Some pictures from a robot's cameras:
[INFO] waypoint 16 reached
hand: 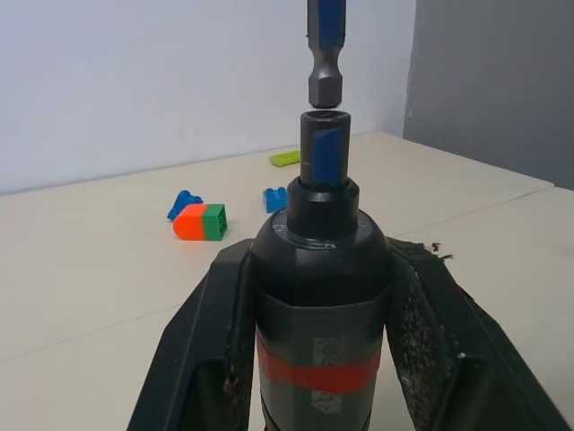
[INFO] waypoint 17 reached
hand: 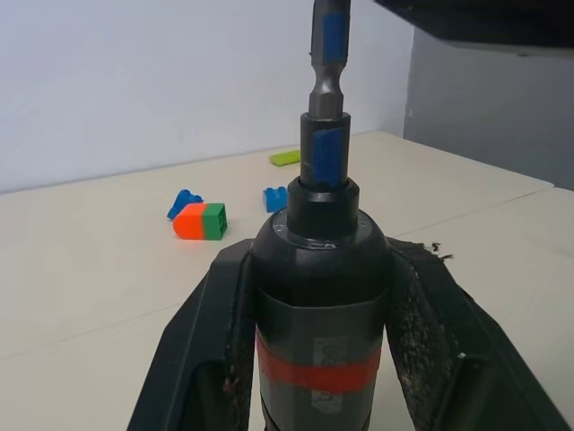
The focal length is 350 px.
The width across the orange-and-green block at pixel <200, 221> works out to 56mm.
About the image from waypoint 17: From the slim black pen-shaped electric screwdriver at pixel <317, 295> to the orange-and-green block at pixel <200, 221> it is 312mm.
